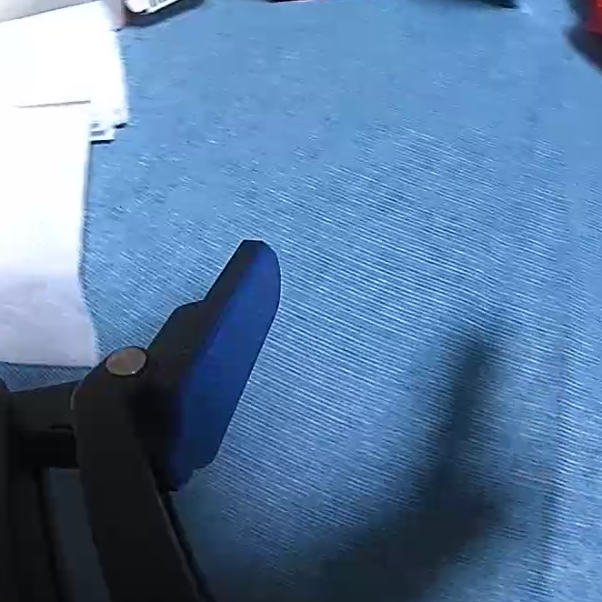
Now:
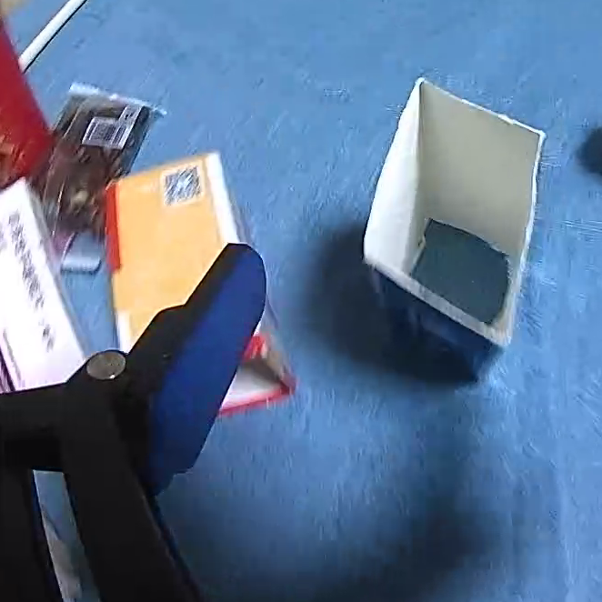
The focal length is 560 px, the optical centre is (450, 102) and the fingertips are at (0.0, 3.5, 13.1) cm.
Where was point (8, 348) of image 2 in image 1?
out of view
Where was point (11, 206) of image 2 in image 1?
out of view
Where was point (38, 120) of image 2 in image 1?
out of view
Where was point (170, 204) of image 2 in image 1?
out of view
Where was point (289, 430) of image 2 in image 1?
[363, 11]
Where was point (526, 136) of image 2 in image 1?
out of view
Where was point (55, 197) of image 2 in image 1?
out of view
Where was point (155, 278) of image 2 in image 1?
out of view
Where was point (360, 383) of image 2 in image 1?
out of view
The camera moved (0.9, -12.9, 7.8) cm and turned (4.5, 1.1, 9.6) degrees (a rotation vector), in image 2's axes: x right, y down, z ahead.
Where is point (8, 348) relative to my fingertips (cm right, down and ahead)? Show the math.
In image 1: out of view, so can't triangulate
Depth by eye ≈ 15.2 cm
Right of the camera ≈ -17.4 cm
Down from the camera ≈ 9.7 cm
Offset = (right, down, depth) − fingertips = (-17.4, 9.7, 15.2) − (0.0, 3.5, 13.1) = (-17.4, 6.2, 2.1) cm
Is that point where the fingertips would close? no
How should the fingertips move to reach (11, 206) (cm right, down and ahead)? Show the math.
In image 1: out of view, so can't triangulate
Depth by eye ≈ 19.2 cm
Right of the camera ≈ -19.9 cm
Down from the camera ≈ 4.7 cm
Offset = (right, down, depth) − fingertips = (-19.9, 4.7, 19.2) − (0.0, 3.5, 13.1) = (-19.9, 1.2, 6.1) cm
Is that point where the fingertips would close? no
